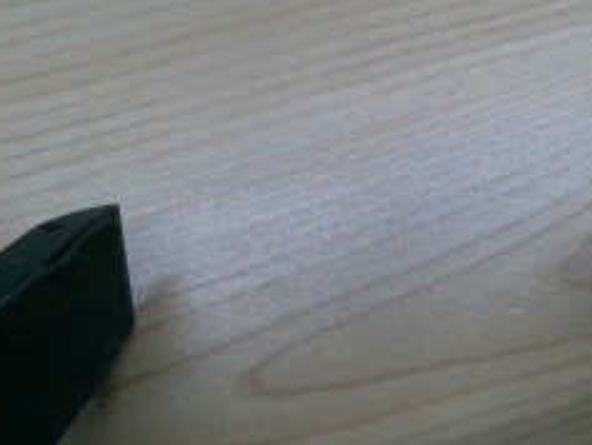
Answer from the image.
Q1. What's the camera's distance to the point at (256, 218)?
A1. about 10.6 centimetres

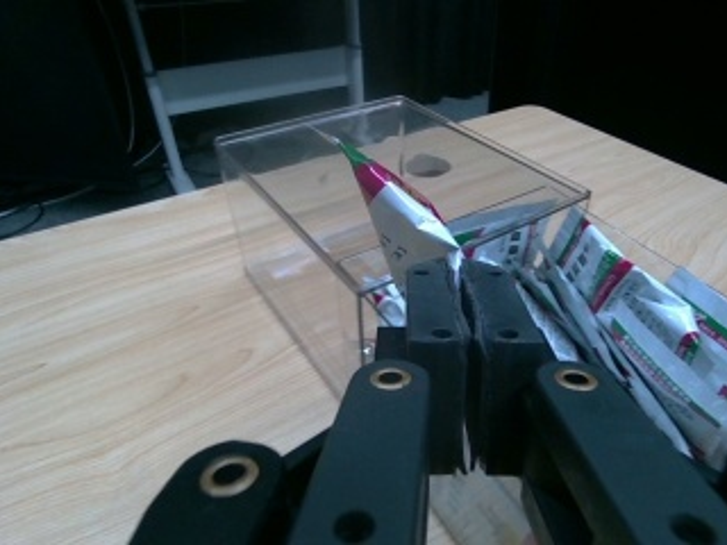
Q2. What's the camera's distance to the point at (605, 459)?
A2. about 5.3 centimetres

